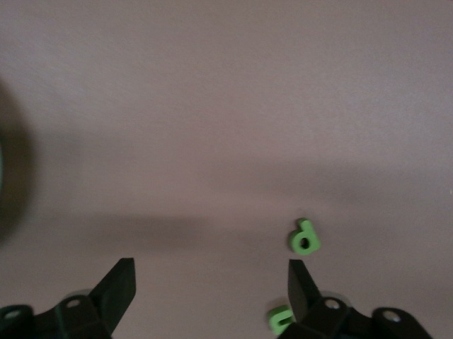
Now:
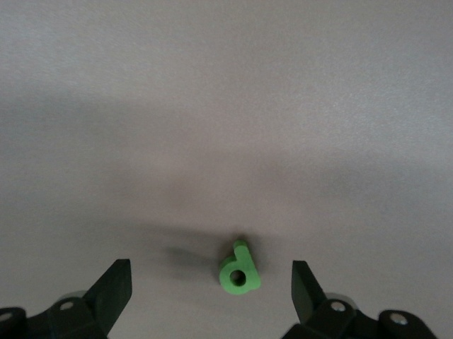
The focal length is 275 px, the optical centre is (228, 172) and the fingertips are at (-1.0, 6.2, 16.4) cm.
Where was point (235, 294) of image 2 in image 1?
[302, 254]
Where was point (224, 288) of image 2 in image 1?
[295, 251]
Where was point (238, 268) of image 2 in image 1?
[304, 236]
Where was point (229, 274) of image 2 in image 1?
[299, 241]
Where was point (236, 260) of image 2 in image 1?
[303, 231]
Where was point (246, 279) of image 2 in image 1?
[310, 244]
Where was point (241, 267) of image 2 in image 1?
[307, 235]
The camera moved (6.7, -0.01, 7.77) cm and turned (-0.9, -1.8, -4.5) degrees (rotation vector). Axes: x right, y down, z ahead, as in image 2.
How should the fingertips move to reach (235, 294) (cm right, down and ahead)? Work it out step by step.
In image 1: (302, 254)
Lens distortion: small
Corrected for the turn = (302, 254) rotated by (0.9, 1.8, 4.5) degrees = (304, 256)
Disparity in x = 304 - 235 = 69 px
Pixels from centre = 304 - 228 = 76 px
Depth = (focal length * move right - pixels from centre * move ahead) / disparity = (275 * 6.7 - 76 * 7.77) / 69 = (1842.5 - 590.52) / 69 = 1251.98 / 69 = 18.1 cm
Right of the camera = (x - centre x) * depth / focal length = (235 - 228) * 18.1 / 275 = 0.5 cm
Down from the camera = (y - centre y) * depth / focal length = (294 - 172) * 18.1 / 275 = 8.0 cm
From the fingertips = (right, down, depth) - fingertips = (0.5, 8.0, 18.1) - (-1.0, 6.2, 16.4) = (1.5, 1.8, 1.7) cm
Between the fingers? no
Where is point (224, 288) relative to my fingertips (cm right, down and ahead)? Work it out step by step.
In image 1: (295, 251)
Lens distortion: small
Corrected for the turn = (295, 251) rotated by (0.9, 1.8, 4.5) degrees = (298, 252)
Disparity in x = 298 - 224 = 74 px
Pixels from centre = 298 - 228 = 70 px
Depth = (focal length * move right - pixels from centre * move ahead) / disparity = (275 * 6.7 - 70 * 7.77) / 74 = (1842.5 - 543.9) / 74 = 1298.6 / 74 = 17.5 cm
Right of the camera = (x - centre x) * depth / focal length = (224 - 228) * 17.5 / 275 = -0.3 cm
Down from the camera = (y - centre y) * depth / focal length = (288 - 172) * 17.5 / 275 = 7.4 cm
From the fingertips = (right, down, depth) - fingertips = (-0.3, 7.4, 17.5) - (-1.0, 6.2, 16.4) = (0.7, 1.2, 1.1) cm
Between the fingers? maybe
